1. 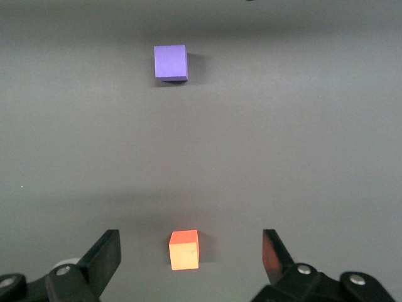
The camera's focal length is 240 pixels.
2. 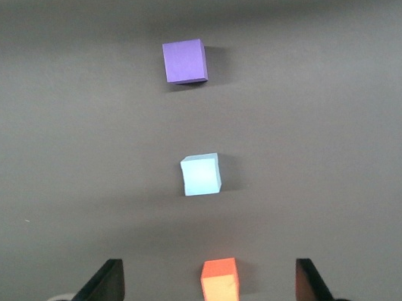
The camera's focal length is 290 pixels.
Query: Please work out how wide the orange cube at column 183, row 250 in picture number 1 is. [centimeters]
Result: 6.6 cm
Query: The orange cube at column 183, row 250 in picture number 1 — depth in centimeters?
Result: 53.2 cm
